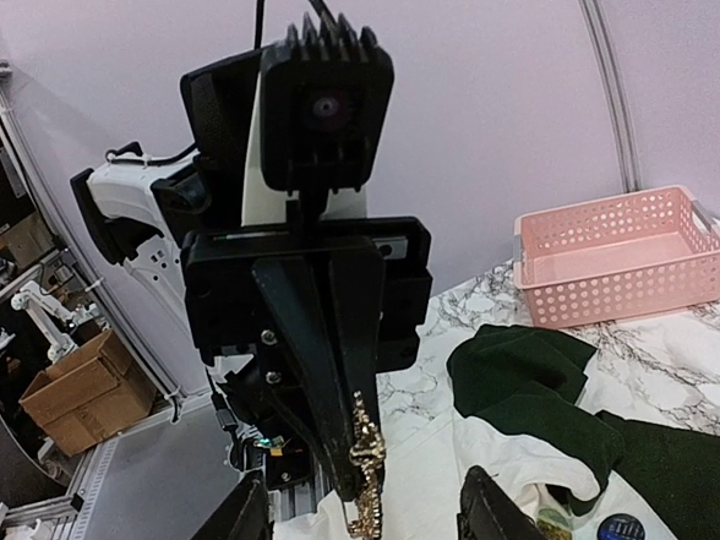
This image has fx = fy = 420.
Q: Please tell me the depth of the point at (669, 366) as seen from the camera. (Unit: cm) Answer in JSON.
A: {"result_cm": 37.7}
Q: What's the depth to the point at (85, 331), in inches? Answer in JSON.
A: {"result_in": 42.6}
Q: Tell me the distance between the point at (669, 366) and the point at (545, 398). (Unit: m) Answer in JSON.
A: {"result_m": 0.167}
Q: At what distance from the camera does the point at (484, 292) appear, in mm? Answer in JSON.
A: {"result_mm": 665}
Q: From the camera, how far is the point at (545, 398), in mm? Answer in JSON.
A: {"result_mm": 378}
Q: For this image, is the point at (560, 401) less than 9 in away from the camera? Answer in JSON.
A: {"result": false}
